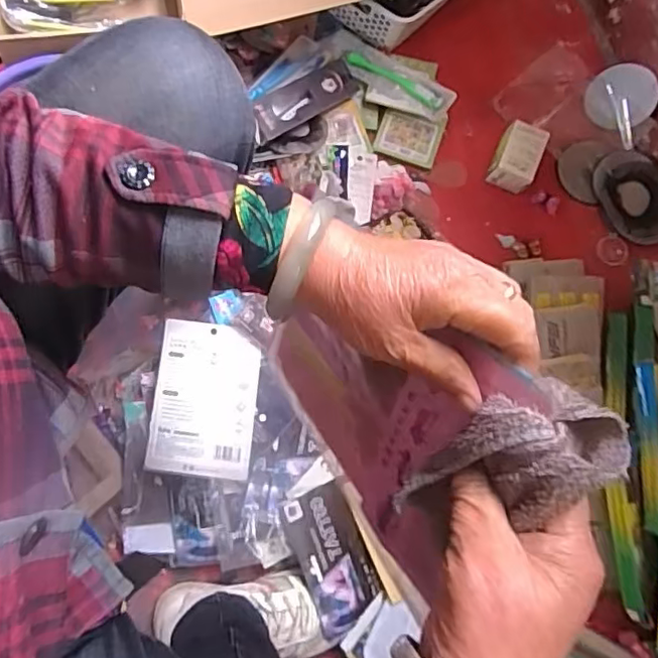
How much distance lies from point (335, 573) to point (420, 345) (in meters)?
0.517

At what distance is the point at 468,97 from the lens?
0.906 metres

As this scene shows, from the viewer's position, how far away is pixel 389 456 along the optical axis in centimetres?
37.6

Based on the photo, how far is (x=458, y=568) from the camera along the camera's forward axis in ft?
0.932

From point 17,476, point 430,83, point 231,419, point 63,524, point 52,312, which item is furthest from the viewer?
point 430,83

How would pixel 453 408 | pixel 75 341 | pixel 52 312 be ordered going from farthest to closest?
pixel 75 341 > pixel 52 312 > pixel 453 408

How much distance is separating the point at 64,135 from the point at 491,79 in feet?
2.568

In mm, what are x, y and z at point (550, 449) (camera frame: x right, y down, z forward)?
(93, 49, 288)

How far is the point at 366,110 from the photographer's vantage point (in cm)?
86.9

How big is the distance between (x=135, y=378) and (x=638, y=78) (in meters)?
0.817

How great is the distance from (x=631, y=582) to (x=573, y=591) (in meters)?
0.582

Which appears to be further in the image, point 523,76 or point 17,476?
point 523,76

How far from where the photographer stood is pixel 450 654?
0.277 metres

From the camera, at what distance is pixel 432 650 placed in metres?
0.281

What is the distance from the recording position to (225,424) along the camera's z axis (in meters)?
0.719

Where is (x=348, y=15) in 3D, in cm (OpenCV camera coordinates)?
(2.9, -48.1, 84.9)

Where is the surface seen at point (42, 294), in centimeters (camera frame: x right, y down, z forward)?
(-20.9, -2.5, 39.8)

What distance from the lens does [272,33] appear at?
2.714 ft

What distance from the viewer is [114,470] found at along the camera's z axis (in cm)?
73.5

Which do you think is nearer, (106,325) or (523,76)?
(106,325)

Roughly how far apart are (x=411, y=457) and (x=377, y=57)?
2.264ft

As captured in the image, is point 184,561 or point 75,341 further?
point 184,561

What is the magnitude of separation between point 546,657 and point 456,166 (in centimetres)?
73.2
